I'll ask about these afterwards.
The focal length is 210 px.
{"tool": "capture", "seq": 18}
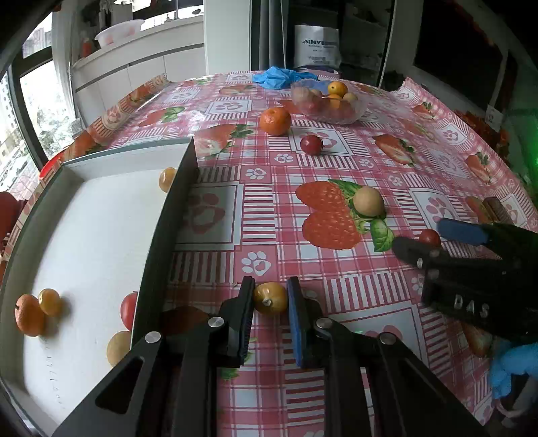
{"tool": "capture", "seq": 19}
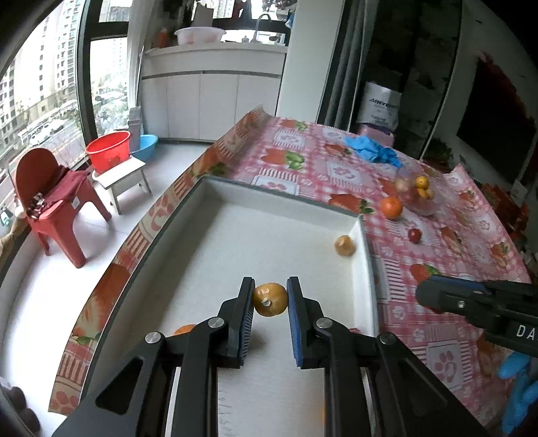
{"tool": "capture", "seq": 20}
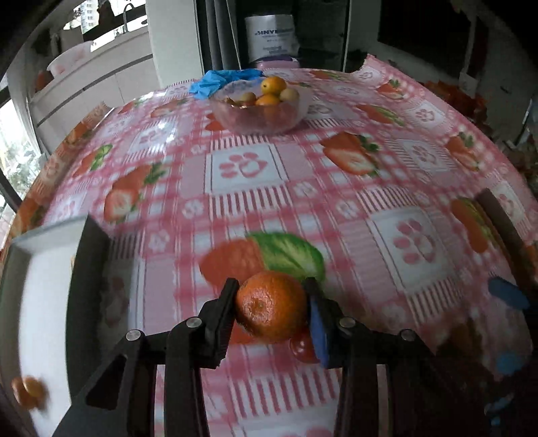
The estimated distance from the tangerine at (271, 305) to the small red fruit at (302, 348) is 3.1 cm.
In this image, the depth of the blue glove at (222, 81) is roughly 33.8 cm.
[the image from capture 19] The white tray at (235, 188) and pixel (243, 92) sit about 133.1 cm from each other.
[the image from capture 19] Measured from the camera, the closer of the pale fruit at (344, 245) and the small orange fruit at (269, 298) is the small orange fruit.
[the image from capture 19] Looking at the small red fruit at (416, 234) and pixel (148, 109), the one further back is pixel (148, 109).
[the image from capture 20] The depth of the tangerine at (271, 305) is 9.0 cm.
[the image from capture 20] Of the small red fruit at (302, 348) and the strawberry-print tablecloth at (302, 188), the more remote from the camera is the strawberry-print tablecloth.
